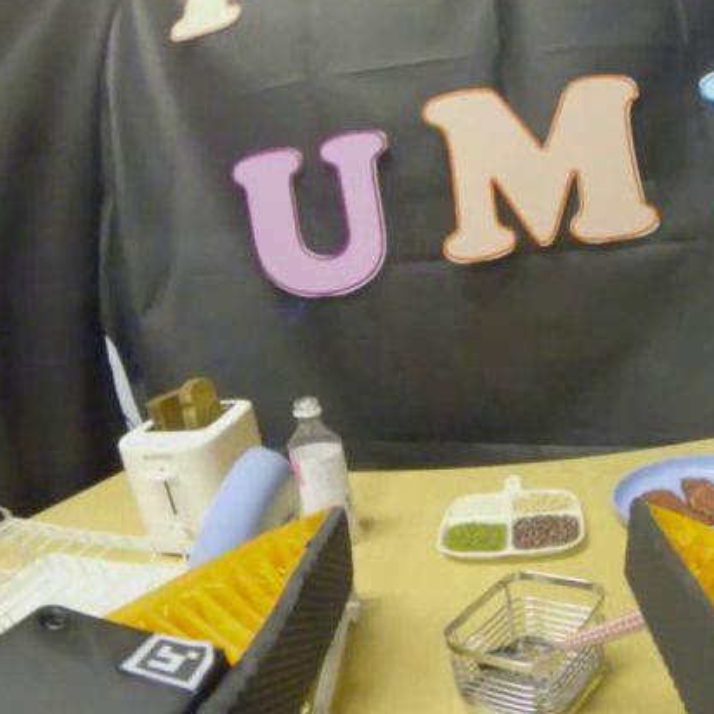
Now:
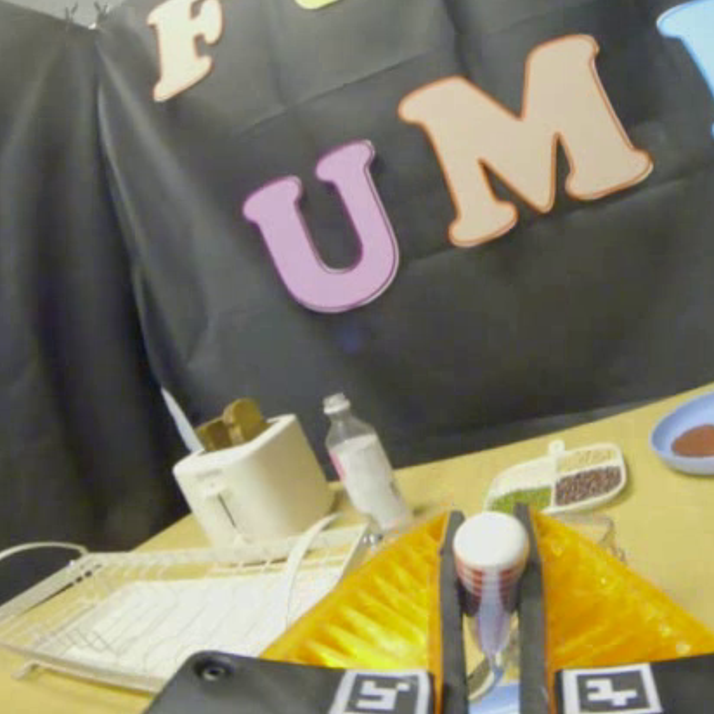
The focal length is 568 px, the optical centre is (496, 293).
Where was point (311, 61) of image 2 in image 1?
[343, 36]
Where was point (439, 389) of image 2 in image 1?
[391, 395]
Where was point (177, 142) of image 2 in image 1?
[183, 87]
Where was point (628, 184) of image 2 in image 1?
[631, 236]
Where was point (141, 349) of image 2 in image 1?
[94, 292]
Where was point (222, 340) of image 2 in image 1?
[180, 300]
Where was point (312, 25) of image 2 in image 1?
[355, 0]
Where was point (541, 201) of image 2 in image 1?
[542, 234]
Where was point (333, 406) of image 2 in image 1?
[304, 410]
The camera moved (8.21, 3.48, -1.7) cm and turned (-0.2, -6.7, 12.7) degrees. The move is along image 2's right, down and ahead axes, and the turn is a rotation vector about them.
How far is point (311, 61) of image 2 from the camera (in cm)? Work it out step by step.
Same point in image 1: (343, 36)
Lens distortion: too large to triangulate
Depth: about 105.7 cm
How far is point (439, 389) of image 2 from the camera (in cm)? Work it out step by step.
Same point in image 1: (391, 395)
Lens distortion: too large to triangulate
Depth: about 104.8 cm
